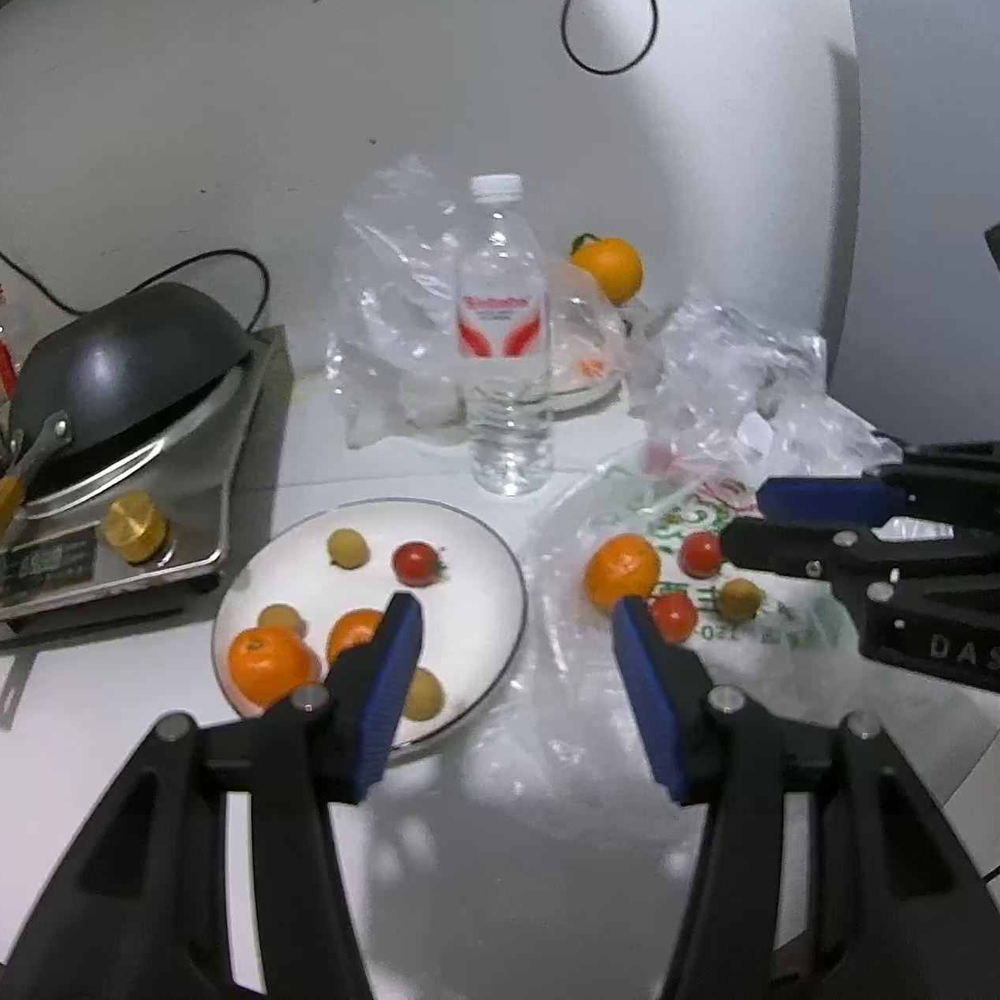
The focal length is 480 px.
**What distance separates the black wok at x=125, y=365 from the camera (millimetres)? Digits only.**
295

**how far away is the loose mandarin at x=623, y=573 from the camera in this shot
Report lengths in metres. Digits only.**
0.245

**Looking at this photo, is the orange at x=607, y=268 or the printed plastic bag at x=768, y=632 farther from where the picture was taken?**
orange

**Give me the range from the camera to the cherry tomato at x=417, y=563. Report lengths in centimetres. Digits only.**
27.2

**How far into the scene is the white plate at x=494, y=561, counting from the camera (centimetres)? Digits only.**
27.4

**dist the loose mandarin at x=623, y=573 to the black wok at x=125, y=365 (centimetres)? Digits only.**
41.1

